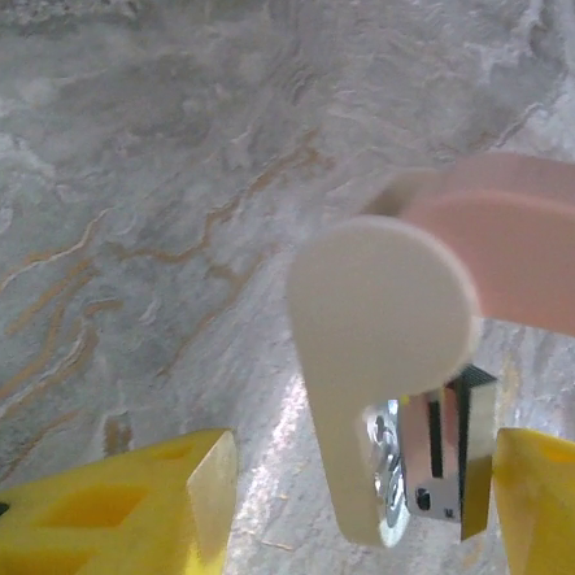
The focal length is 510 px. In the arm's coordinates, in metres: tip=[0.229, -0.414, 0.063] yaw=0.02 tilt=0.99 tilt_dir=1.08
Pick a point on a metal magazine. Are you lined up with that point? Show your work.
Metal magazine: pixel (449, 453)
Spot straight below the gripper: (365, 457)
Gap right in the image ≈ 0.004 m
Gap up in the image ≈ 0.000 m
Image right, in the arm's axes = (cos(yaw), sin(yaw)) = (cos(0.02), sin(0.02)) = (1.000, 0.020)
Image up, in the arm's axes = (-sin(yaw), cos(yaw)) = (-0.020, 1.000)
Move = gap right · image right + gap up · image up = 0.004 · (1.000, 0.020) + 0.000 · (-0.020, 1.000) = (0.004, 0.000) m
Target = tip + move = (0.229, -0.414) + (0.004, 0.000) = (0.233, -0.414) m
Length of the move = √(0.004² + 0.000²) = 0.004 m
Lined up (within 0.02 m)? 0.004 < 0.02, so yes
